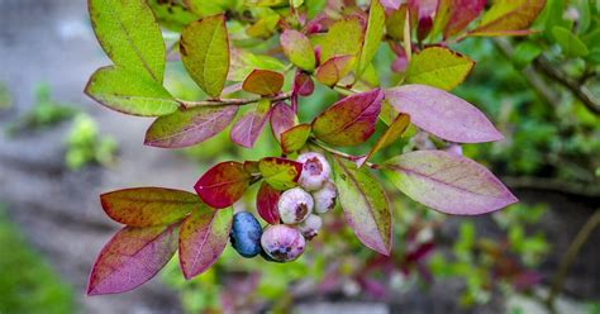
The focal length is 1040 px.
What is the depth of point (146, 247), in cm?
31.9
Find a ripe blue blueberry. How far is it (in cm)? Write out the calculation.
Location: (246, 234)
Opposite edges: (242, 212), (250, 256)
Size in the image = sqrt((250 - 242)^2 + (256 - 212)^2) = 45 px
Actual size: about 1.4 cm
Distance from the camera = focal length * actual size / size in the image = 1040 * 1.4 / 45 = 32.4 cm
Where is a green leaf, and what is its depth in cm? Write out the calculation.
Location: (363, 205)
Opposite edges: (338, 157), (387, 255)
Size in the image = sqrt((387 - 338)^2 + (255 - 157)^2) = 110 px
Actual size: about 3.4 cm
Distance from the camera = focal length * actual size / size in the image = 1040 * 3.4 / 110 = 32.1 cm
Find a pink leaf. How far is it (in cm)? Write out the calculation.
Location: (448, 182)
Opposite edges: (384, 165), (515, 201)
Size in the image = sqrt((515 - 384)^2 + (201 - 165)^2) = 136 px
Actual size: about 4.2 cm
Distance from the camera = focal length * actual size / size in the image = 1040 * 4.2 / 136 = 32.1 cm
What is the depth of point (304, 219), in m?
0.308
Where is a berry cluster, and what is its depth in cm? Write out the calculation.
Location: (290, 215)
Opposite edges: (248, 256), (331, 169)
Size in the image = sqrt((331 - 248)^2 + (256 - 169)^2) = 120 px
Actual size: about 3.6 cm
Distance from the camera = focal length * actual size / size in the image = 1040 * 3.6 / 120 = 31.2 cm
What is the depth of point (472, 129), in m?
0.315
